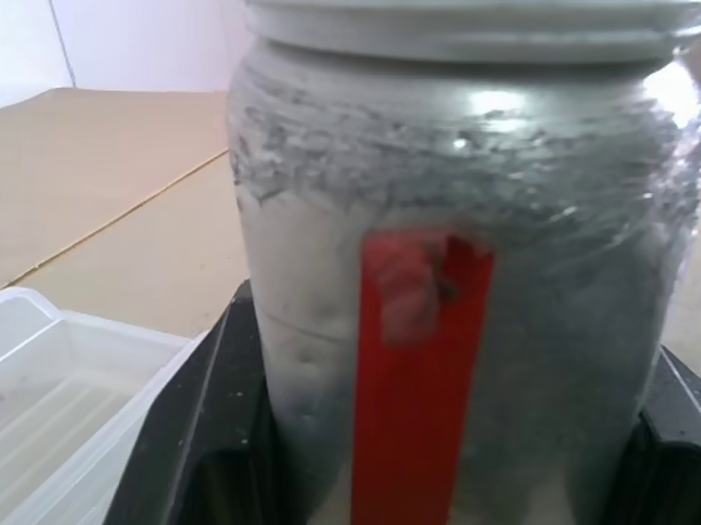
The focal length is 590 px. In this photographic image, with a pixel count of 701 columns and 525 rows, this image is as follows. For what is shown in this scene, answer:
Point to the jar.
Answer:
(463, 274)

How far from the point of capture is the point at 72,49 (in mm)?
844

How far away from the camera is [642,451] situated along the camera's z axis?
0.202 feet

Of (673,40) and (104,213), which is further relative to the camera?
(104,213)

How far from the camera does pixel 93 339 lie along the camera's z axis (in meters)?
0.24

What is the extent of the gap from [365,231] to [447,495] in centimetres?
2.8

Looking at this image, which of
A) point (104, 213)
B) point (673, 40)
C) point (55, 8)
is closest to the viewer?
point (673, 40)

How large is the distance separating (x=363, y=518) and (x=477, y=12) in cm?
5.0

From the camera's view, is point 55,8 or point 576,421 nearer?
point 576,421

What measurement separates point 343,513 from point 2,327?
215mm

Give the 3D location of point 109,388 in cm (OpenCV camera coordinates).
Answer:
(-9.8, 5.2, 24.1)

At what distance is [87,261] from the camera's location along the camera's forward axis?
0.35 m

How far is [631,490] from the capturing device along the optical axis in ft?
0.21

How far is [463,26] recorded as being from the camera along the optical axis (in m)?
0.05

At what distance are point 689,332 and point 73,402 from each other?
0.830 feet

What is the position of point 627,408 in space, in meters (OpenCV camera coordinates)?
(0.029, 0.015, 0.060)

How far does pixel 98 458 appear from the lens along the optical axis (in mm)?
160

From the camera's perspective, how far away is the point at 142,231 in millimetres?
377
